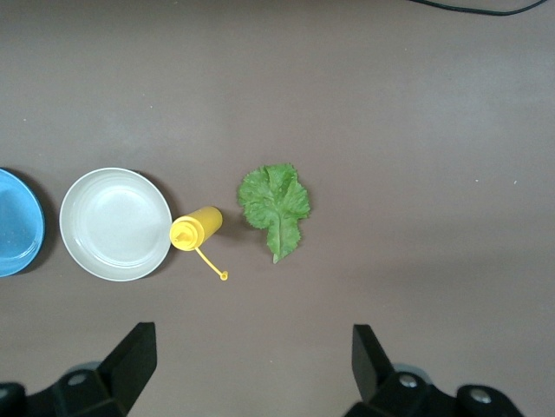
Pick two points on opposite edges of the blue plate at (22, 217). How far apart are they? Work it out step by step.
Physical span ≈ 15.4 cm
Opposite edges: (22, 182), (22, 268)
Span in pixels = 268 − 182 = 86 px
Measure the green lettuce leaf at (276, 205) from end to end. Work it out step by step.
Physical span ≈ 14.7 cm
Opposite edges: (257, 168), (297, 244)
Span in pixels = √((297 − 257)² + (244 − 168)²) = 86 px
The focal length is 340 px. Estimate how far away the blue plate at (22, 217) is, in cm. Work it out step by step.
Depth = focal length × physical span / span in pixels = 340 × 15.4 / 86 = 60.9 cm
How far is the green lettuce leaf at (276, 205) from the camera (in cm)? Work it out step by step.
Depth = focal length × physical span / span in pixels = 340 × 14.7 / 86 = 58.1 cm
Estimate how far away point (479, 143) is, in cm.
56.1
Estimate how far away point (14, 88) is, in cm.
57.4
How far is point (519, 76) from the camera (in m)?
0.545
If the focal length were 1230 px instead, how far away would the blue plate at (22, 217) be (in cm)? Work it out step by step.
Depth = focal length × physical span / span in pixels = 1230 × 15.4 / 86 = 220.3 cm
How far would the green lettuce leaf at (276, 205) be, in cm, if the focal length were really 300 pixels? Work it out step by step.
Depth = focal length × physical span / span in pixels = 300 × 14.7 / 86 = 51.3 cm
